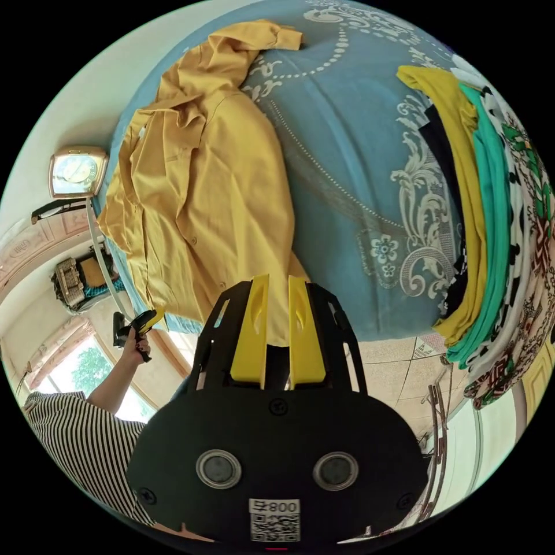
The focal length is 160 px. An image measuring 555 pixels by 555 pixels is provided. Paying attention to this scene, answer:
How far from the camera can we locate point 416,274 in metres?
0.166

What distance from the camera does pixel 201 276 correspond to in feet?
0.997

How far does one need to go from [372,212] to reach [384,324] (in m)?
0.160

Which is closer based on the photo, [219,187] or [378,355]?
[219,187]

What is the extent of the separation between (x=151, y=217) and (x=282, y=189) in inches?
14.30

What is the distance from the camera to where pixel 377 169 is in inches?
5.42

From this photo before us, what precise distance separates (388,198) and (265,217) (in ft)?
0.517

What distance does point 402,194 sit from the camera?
0.139 meters

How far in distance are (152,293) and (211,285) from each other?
347 mm

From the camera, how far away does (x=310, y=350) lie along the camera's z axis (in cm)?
7.0

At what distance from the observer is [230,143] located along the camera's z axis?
0.179 meters

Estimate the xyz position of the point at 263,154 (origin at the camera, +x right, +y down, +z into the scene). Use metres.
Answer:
(-0.019, -0.167, 0.170)

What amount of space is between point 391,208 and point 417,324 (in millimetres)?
173

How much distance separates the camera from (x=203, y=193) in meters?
0.233

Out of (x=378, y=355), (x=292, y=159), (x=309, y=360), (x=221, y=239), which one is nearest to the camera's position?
(x=309, y=360)

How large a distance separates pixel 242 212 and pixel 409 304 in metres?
0.274

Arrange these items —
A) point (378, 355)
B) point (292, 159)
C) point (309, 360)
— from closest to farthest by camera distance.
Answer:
point (309, 360) < point (292, 159) < point (378, 355)

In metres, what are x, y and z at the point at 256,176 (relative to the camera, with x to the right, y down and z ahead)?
(-0.030, -0.144, 0.189)

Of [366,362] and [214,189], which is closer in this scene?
[214,189]

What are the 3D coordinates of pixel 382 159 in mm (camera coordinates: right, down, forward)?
(119, -142, 130)

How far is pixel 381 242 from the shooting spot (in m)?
0.173

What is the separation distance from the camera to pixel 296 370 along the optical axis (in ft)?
0.204

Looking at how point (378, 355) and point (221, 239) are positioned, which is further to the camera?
point (378, 355)
